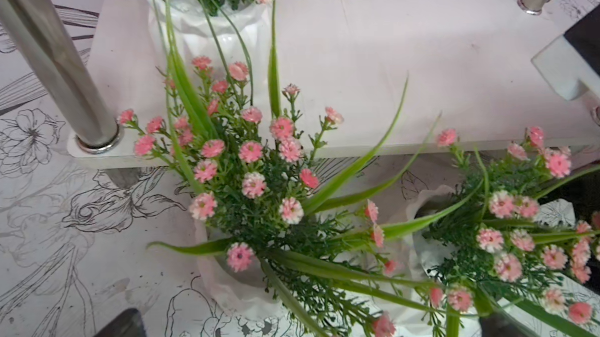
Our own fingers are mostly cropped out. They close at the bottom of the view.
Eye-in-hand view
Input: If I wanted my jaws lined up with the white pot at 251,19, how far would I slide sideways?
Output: left by 0.040 m
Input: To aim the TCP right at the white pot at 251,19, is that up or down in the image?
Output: up
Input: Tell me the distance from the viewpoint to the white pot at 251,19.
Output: 0.216 m
